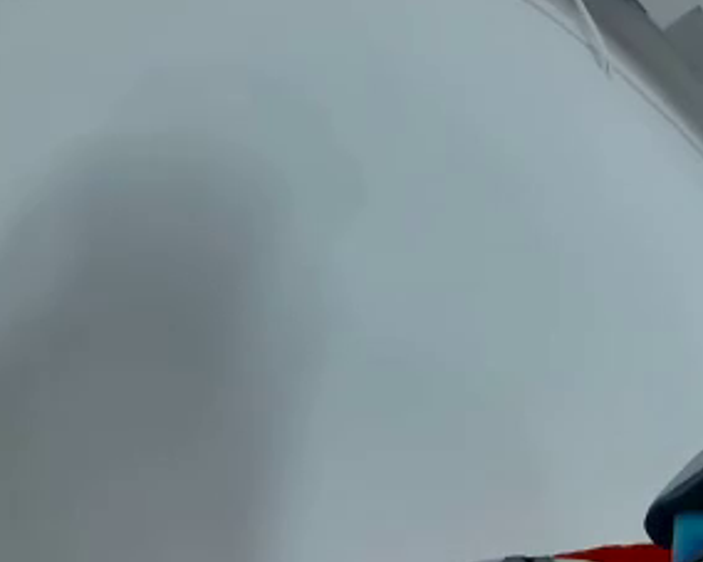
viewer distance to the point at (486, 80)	58 cm
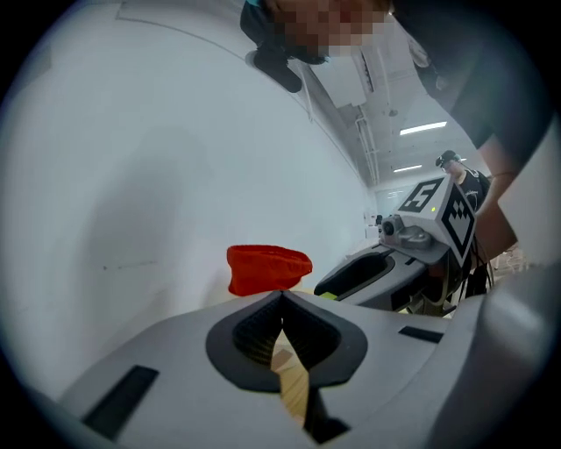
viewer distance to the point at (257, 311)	7 cm
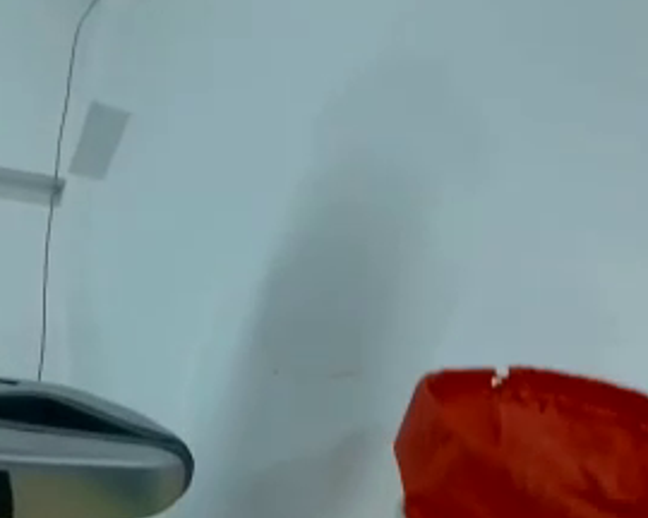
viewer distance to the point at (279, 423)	48 cm
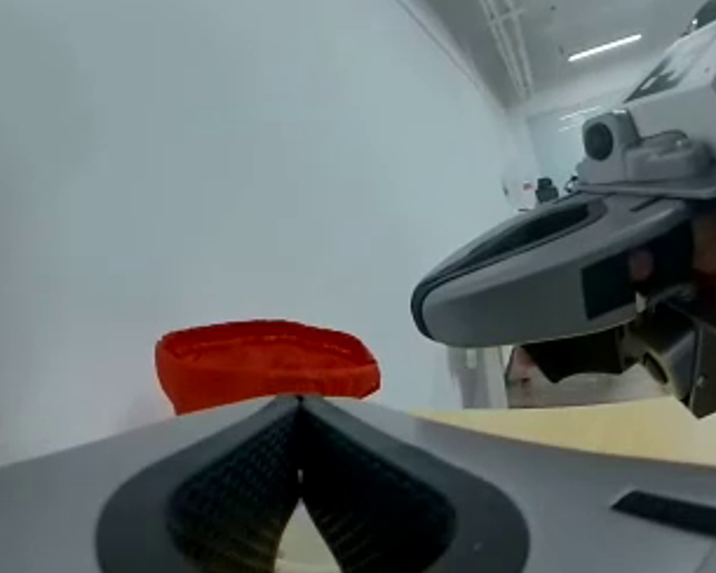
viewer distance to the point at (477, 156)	220 cm
